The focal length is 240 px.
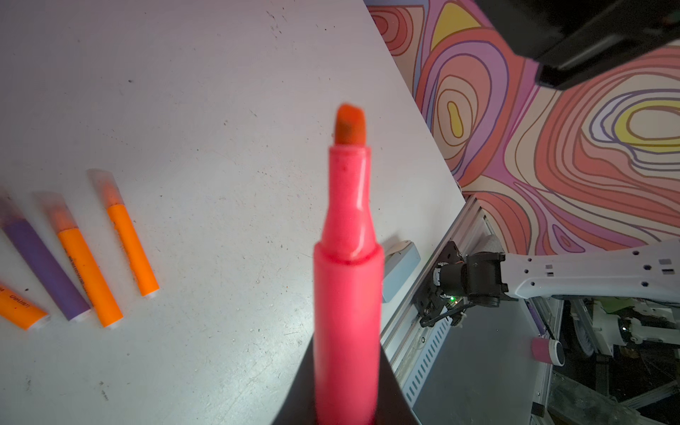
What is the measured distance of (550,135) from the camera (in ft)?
1.75

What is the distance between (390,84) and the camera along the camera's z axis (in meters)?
0.59

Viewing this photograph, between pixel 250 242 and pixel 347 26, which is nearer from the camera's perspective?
pixel 250 242

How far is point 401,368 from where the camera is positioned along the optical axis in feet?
1.39

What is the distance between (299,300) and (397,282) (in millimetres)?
157

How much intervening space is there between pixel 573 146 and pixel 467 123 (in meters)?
0.23

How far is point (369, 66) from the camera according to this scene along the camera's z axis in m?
0.56

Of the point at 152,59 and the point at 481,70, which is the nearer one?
the point at 152,59

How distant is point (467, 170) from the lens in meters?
0.69

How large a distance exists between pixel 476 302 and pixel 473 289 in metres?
0.02

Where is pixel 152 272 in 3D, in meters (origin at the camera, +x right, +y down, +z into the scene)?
(-0.206, 0.064, 0.257)

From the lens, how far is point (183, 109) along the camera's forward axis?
1.028 feet

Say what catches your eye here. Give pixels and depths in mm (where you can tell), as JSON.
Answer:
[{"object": "table", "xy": [184, 110], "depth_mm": 314}, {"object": "bare-tipped pink pen", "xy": [347, 294]}]

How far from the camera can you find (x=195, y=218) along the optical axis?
295 mm

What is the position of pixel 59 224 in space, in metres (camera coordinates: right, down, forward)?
(-0.268, 0.014, 0.225)

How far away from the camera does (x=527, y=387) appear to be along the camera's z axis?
2.100 feet

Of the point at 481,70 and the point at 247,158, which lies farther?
the point at 481,70

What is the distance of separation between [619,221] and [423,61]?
570 millimetres
